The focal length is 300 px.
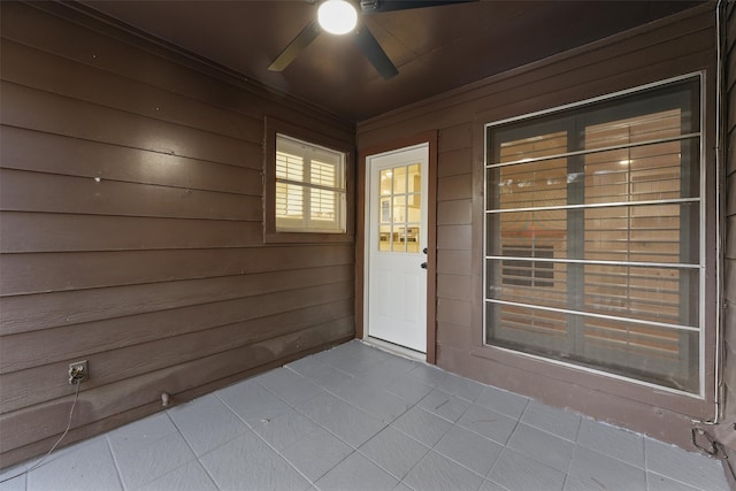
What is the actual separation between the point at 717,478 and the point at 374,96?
3312mm

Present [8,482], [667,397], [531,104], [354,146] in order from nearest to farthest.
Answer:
[8,482]
[667,397]
[531,104]
[354,146]

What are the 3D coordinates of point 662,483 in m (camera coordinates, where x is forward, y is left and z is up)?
(1.49, -1.45, -1.17)

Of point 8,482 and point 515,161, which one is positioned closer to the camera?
point 8,482

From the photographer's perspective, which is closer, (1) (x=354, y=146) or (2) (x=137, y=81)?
(2) (x=137, y=81)

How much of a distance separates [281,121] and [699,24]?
112 inches

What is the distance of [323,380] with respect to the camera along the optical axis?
8.26 ft

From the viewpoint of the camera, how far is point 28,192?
62.9 inches

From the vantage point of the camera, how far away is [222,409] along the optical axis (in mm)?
2090

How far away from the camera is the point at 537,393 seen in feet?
7.30

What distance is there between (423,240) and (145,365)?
2390 millimetres

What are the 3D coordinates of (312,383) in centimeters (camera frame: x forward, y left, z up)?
(246, 45, -112)

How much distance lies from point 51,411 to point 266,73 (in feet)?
8.48

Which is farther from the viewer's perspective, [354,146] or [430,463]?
[354,146]

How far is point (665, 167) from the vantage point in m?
1.83

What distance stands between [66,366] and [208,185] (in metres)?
1.36

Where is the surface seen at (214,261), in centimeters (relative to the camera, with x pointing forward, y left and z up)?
(230, 117, -12)

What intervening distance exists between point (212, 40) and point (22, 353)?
2.15 m

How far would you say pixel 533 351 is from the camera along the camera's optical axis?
2.30m

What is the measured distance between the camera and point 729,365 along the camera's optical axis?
1.59 meters

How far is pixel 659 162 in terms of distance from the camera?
1.85 m

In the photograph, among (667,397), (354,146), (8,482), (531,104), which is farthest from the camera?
(354,146)

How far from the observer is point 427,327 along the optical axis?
2.84m
